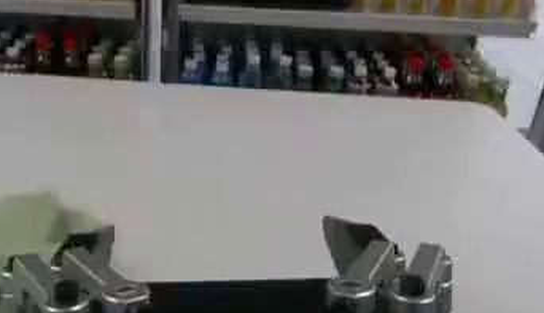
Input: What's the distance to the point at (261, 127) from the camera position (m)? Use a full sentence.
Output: In camera coordinates, the point at (261, 127) has a depth of 0.565 m.
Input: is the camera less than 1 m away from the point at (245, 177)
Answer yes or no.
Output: Yes
